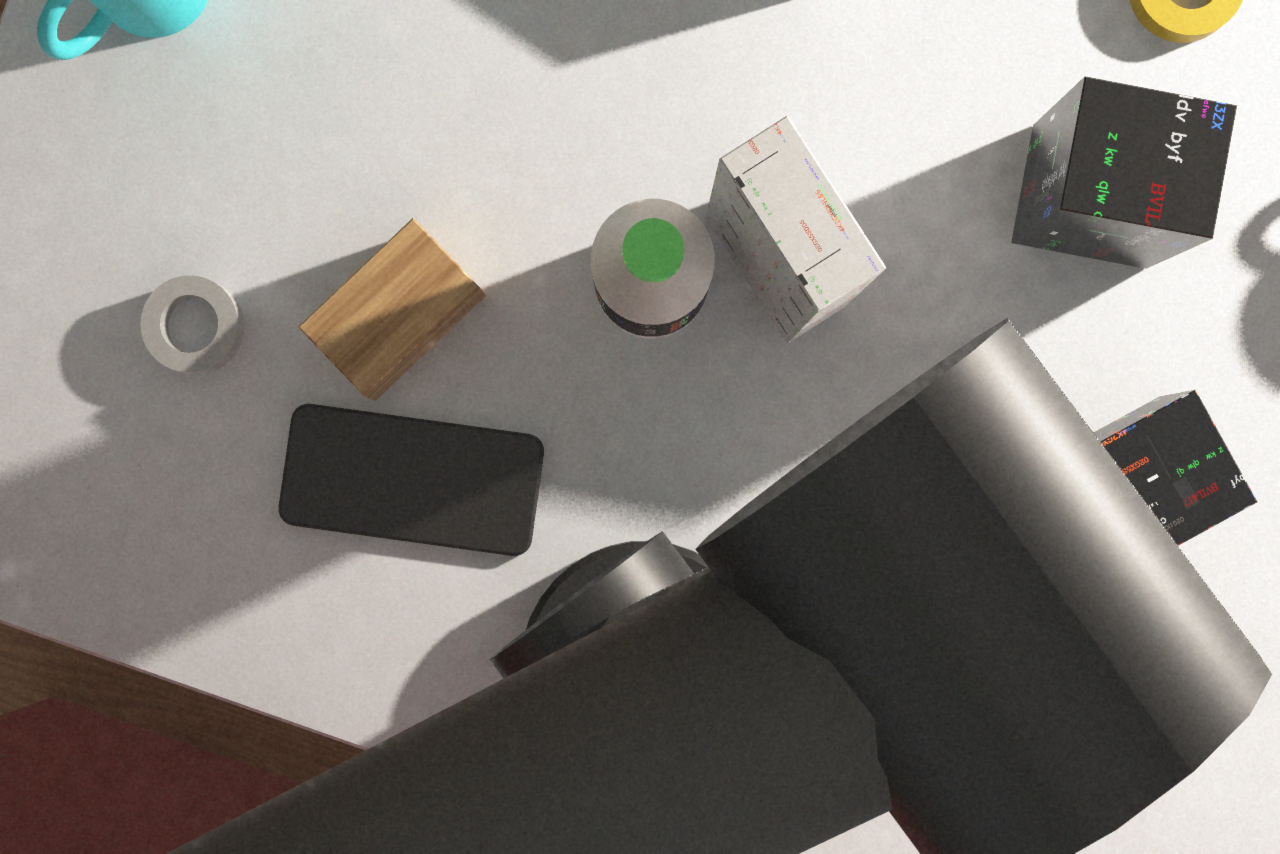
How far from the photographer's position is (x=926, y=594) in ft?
1.563

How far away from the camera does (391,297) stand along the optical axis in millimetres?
1069

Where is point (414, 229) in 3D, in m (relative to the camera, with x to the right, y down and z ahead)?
(-0.121, -0.106, 1.070)

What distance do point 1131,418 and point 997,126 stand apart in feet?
0.598

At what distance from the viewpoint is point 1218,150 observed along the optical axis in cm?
98.8

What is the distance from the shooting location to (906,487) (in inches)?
18.74

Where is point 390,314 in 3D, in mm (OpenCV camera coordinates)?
(-134, -60, 1069)

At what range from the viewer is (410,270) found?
1069 mm

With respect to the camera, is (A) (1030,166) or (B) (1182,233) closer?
(B) (1182,233)

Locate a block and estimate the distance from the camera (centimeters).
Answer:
(392, 310), 106.9 centimeters

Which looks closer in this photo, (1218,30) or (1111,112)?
(1111,112)

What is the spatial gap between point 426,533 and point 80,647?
20.4 centimetres

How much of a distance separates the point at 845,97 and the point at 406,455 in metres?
0.317

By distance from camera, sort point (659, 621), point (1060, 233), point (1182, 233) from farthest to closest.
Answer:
point (1060, 233) → point (1182, 233) → point (659, 621)

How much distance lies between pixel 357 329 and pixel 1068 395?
15.56 inches

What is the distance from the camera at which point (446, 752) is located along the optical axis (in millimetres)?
536

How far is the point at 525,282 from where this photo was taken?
1118 mm

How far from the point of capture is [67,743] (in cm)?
162.6
